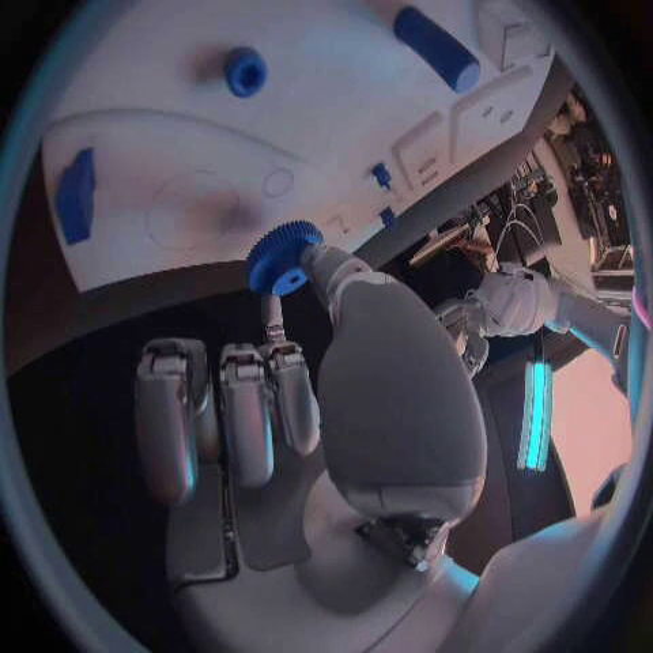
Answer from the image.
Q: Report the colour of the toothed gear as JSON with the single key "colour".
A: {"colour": "blue"}
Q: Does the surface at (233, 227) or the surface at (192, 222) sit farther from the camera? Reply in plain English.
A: Given the surface at (233, 227) and the surface at (192, 222), the farther one from the lens is the surface at (233, 227).
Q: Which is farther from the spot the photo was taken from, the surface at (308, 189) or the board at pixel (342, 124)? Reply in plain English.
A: Checking the surface at (308, 189) against the board at pixel (342, 124), the farther from the camera turns out to be the surface at (308, 189).
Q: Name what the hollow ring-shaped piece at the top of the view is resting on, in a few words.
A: the white board
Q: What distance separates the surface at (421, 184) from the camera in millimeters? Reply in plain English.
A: From where the picture was taken, the surface at (421, 184) is about 197 mm away.
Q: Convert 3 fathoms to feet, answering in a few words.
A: 18 feet
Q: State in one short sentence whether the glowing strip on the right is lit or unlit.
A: The strip on the right is lit.
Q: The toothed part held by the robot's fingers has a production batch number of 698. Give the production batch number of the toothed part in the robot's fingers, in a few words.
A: batch number 698
